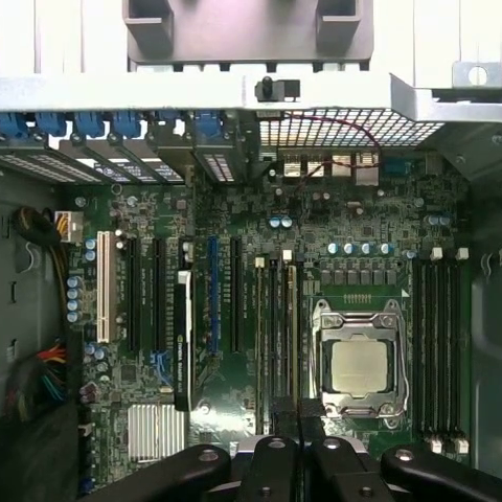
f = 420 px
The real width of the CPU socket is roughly seven centimetres.
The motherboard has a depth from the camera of thirty-two centimetres.
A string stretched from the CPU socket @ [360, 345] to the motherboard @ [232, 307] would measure ten centimetres.
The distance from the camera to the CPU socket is thirty-two centimetres.
